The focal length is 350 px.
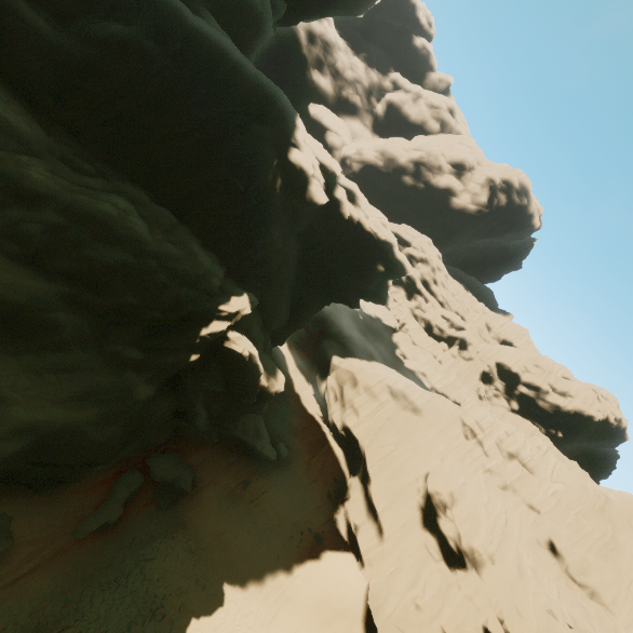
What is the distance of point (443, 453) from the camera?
108 feet

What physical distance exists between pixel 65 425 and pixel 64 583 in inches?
341

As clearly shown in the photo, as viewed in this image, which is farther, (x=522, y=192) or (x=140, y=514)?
(x=522, y=192)

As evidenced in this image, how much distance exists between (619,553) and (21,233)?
3999 cm

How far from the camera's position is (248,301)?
19919 millimetres

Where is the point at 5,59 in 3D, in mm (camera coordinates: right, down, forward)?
(-13508, -11156, 14655)

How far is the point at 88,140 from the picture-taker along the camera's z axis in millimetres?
16675

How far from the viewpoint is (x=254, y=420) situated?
26864 millimetres

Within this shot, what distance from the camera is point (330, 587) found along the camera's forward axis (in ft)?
78.1

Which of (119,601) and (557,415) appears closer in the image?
(119,601)

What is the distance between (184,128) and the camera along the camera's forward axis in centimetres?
1896

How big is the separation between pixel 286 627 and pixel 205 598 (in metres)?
5.64

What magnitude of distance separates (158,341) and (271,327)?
33.4 feet

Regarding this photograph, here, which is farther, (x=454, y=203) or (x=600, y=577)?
(x=454, y=203)

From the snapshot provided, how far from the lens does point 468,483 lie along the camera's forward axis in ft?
95.4

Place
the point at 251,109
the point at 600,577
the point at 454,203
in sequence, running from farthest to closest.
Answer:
the point at 454,203 → the point at 600,577 → the point at 251,109

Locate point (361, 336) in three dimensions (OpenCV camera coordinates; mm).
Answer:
(6546, 2929, 50912)

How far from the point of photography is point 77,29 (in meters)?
16.6

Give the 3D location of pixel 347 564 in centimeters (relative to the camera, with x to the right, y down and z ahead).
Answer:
(229, 1853, 2597)

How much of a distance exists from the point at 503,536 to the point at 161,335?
93.0 ft

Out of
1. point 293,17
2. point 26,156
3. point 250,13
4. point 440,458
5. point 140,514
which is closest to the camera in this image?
point 26,156

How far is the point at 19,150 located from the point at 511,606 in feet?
113

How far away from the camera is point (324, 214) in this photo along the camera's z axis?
2692cm
